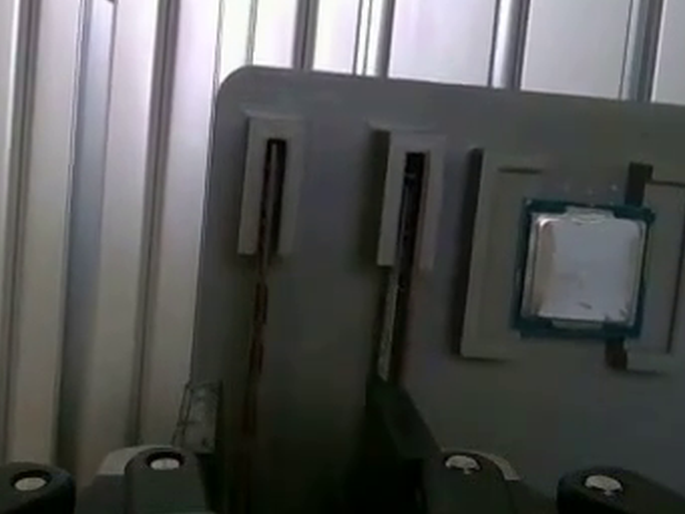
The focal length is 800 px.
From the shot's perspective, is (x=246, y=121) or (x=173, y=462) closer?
(x=173, y=462)

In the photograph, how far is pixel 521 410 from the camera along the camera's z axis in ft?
0.798

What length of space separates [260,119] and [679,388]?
0.482 feet

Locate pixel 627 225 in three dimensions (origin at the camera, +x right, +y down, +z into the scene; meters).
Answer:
(0.077, -0.009, 0.228)

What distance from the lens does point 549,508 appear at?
0.123 m

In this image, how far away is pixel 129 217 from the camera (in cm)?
22.6

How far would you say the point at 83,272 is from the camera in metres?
0.228

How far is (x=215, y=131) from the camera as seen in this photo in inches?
8.66

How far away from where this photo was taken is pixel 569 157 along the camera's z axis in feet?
0.756

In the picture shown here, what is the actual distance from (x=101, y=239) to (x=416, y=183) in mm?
92

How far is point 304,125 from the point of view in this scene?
0.219 m

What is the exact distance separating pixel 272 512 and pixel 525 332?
0.088 meters

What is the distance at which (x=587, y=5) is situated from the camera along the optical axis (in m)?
0.234

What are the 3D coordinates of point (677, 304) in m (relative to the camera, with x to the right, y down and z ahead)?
(0.092, 0.012, 0.234)

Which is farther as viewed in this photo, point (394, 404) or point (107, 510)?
point (394, 404)

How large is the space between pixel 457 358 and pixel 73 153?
126mm
